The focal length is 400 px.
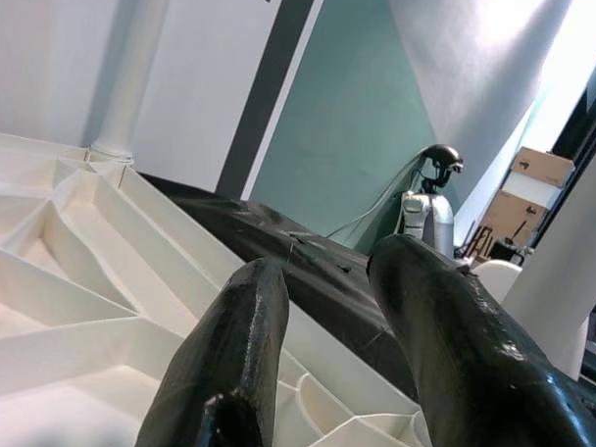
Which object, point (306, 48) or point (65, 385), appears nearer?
point (65, 385)

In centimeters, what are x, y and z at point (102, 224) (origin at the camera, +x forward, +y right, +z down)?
(34.1, -16.8, 0.1)

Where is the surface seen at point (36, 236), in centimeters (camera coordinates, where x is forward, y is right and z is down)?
(28.8, -19.0, 1.0)

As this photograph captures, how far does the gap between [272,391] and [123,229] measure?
302 millimetres

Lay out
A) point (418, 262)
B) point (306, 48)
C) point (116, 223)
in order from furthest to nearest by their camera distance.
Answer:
point (306, 48)
point (116, 223)
point (418, 262)

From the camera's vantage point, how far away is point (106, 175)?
0.39 m

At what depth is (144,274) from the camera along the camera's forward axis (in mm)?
287

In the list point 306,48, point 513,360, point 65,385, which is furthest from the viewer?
point 306,48

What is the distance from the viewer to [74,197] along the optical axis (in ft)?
1.19

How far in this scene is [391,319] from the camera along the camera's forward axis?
8.9cm

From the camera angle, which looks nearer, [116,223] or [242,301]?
[242,301]

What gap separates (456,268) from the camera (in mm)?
82

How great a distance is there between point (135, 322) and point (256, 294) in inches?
6.01

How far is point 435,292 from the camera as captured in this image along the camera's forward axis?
0.07 metres

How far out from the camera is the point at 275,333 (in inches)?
2.98

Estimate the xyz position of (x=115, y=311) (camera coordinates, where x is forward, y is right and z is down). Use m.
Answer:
(0.211, -0.097, 0.047)

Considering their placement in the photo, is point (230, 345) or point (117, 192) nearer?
point (230, 345)

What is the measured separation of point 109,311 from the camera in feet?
0.69

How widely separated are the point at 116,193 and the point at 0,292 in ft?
0.52

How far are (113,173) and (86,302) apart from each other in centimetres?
22.3

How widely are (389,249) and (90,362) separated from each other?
16.9 cm

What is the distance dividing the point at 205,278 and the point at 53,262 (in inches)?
4.17

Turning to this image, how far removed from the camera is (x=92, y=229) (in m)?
0.32
